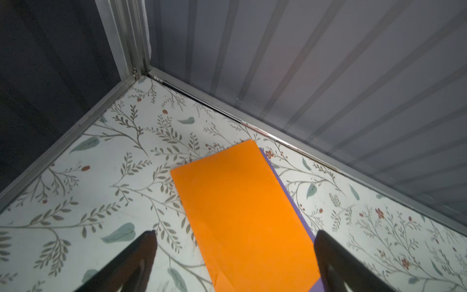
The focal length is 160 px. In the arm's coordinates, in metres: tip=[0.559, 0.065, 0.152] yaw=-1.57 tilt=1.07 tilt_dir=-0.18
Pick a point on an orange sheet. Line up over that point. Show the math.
Orange sheet: at (242, 209)
Going straight down, the gripper lands at: (199, 248)
Gap right in the image ≈ 0.057 m
Gap up in the image ≈ 0.046 m
Image right, in the arm's axes = (cos(yaw), sin(yaw)) = (cos(-1.57), sin(-1.57)) = (0.001, -1.000)
Image up, in the arm's axes = (-sin(yaw), cos(yaw)) = (1.000, 0.001)
Move = gap right · image right + gap up · image up = 0.057 · (0.001, -1.000) + 0.046 · (1.000, 0.001) = (0.046, -0.057) m
New position = tip + move = (0.559, 0.065) + (0.046, -0.057) = (0.605, 0.008) m
Distance to move = √(0.046² + (-0.057)²) = 0.073 m
Already lined up (within 0.02 m)? 0.073 ≥ 0.02, so no
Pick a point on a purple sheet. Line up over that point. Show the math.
Purple sheet: at (291, 200)
Going straight down, the gripper lands at: (199, 248)
Gap right in the image ≈ 0.143 m
Gap up in the image ≈ 0.066 m
Image right, in the arm's axes = (cos(yaw), sin(yaw)) = (cos(-1.57), sin(-1.57)) = (0.001, -1.000)
Image up, in the arm's axes = (-sin(yaw), cos(yaw)) = (1.000, 0.001)
Move = gap right · image right + gap up · image up = 0.143 · (0.001, -1.000) + 0.066 · (1.000, 0.001) = (0.066, -0.143) m
New position = tip + move = (0.559, 0.065) + (0.066, -0.143) = (0.625, -0.078) m
Distance to move = √(0.066² + (-0.143)²) = 0.157 m
Already lined up (within 0.02 m)? 0.157 ≥ 0.02, so no
